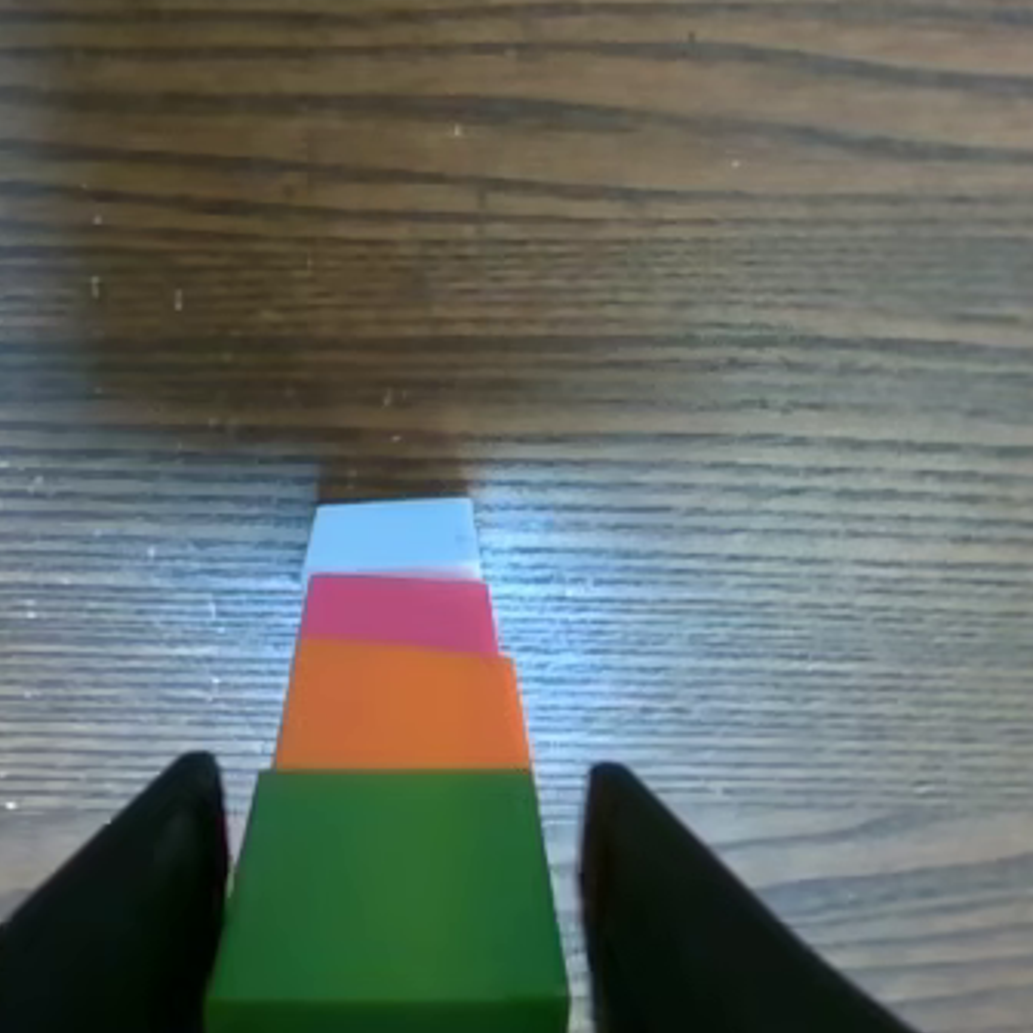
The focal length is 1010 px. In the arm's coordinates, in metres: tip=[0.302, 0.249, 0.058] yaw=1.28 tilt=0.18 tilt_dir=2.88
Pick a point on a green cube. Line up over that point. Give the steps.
Green cube: at (388, 936)
Where the gripper would land: (411, 547)
Offset right in the image ≈ -0.001 m
Offset up in the image ≈ 0.007 m, ignoring height (the point only appears below the landing spot because of the viewpoint)
Image right, in the arm's axes = (cos(yaw), sin(yaw)) = (cos(1.28), sin(1.28)) = (0.287, 0.958)
Image up, in the arm's axes = (-sin(yaw), cos(yaw)) = (-0.958, 0.287)
Move = offset right × image right + offset up × image up = -0.001 × (0.287, 0.958) + 0.007 × (-0.958, 0.287) = (-0.007, 0.001) m
Target = tip + move = (0.302, 0.249) + (-0.007, 0.001) = (0.295, 0.250) m
Length of the move = √((-0.007)² + 0.001²) = 0.007 m
Lined up before moving (within 0.02 m)? 0.007 < 0.02, so yes
